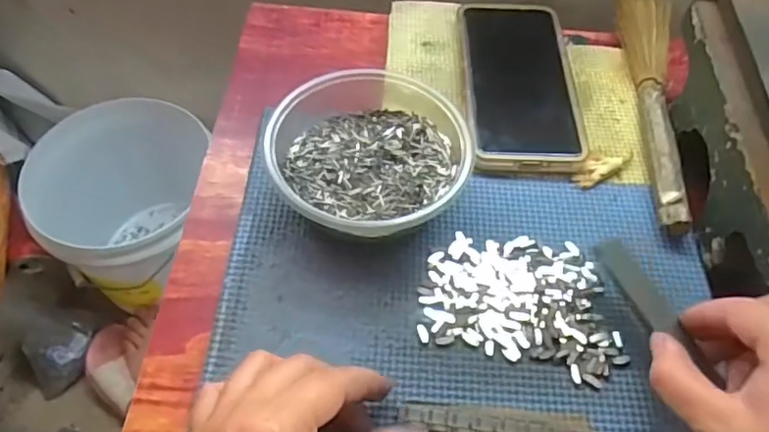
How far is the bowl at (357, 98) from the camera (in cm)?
35.6
